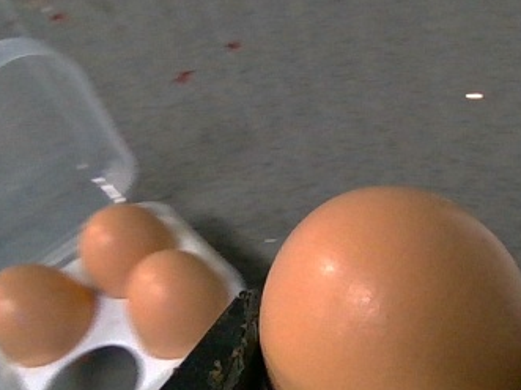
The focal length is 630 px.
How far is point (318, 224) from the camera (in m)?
0.090
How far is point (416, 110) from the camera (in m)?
0.382
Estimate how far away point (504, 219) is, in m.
0.307
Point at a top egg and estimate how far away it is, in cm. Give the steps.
Location: (121, 233)
Edges: (88, 274), (151, 213)
Apparent size = √((151 - 88)² + (274 - 213)²) = 88 px
Actual size ≈ 3.8 cm
Distance from the camera = focal length × actual size / apparent size = 630 × 3.8 / 88 = 27.2 cm
